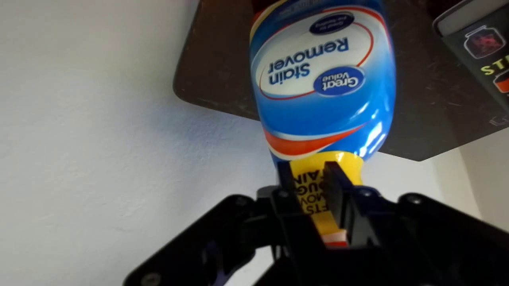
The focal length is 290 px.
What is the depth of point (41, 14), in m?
0.606
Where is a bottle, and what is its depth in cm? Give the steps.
Position in the image: (322, 55)
Edges: (261, 122), (391, 122)
Size in the image = 391 - 261 = 130 px
Real size: about 8.0 cm
Depth = focal length * real size / size in the image = 290 * 8.0 / 130 = 17.8 cm
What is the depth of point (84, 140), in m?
0.553
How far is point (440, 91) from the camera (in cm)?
37.3
